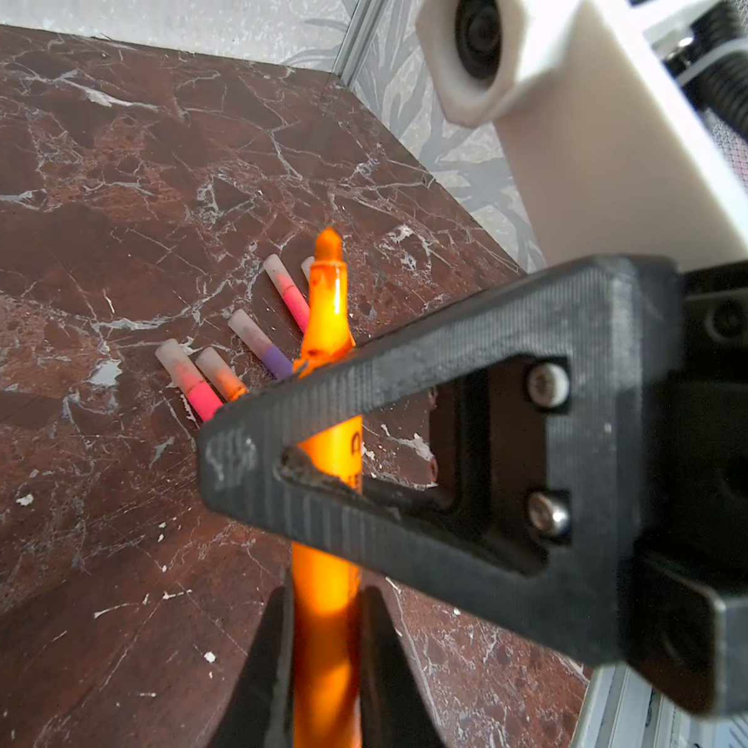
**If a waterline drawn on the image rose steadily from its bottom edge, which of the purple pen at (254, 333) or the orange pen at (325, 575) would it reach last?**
the purple pen

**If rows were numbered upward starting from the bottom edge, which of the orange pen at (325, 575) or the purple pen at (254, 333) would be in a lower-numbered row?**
the orange pen

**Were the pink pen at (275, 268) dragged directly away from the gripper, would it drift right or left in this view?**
left

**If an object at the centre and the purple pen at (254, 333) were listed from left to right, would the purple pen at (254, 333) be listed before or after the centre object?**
before

